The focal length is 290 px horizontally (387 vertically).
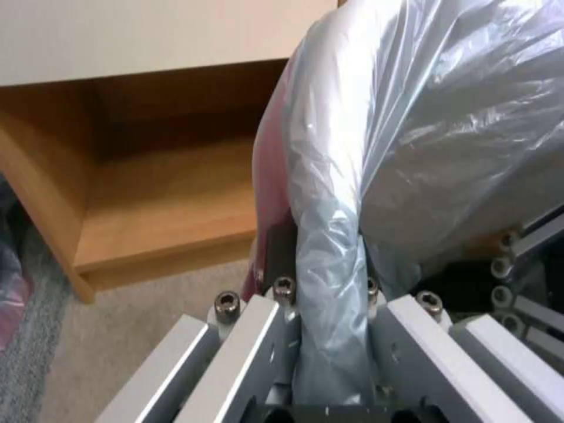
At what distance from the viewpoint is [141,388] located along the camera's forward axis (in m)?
0.071

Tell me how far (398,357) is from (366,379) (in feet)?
0.042

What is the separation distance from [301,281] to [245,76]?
0.600 m

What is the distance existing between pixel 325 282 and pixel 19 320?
56.6 centimetres

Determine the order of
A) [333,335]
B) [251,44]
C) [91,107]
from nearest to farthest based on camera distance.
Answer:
1. [333,335]
2. [251,44]
3. [91,107]

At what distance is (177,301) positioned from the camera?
47.6 centimetres

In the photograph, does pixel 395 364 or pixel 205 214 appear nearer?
pixel 395 364

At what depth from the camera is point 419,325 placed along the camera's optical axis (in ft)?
0.266

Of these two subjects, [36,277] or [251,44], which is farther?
[36,277]

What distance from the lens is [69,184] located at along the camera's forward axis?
43.6cm

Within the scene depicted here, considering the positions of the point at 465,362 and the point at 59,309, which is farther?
the point at 59,309

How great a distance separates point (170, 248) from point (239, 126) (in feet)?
0.885

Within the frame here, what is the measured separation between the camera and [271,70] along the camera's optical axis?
0.643 m

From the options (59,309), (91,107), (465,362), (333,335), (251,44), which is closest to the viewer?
(465,362)

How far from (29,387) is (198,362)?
0.479 meters

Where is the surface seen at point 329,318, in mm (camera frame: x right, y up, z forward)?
(15, -25, 91)

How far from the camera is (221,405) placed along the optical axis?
0.209ft

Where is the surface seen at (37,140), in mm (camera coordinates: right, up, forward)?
(-316, 69, 370)

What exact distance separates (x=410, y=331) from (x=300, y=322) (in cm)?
3.5

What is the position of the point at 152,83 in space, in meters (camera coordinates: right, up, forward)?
(-0.272, 0.202, 0.601)

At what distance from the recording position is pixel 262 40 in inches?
12.15

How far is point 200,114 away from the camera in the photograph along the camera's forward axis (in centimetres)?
65.2

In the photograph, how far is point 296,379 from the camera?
98 mm
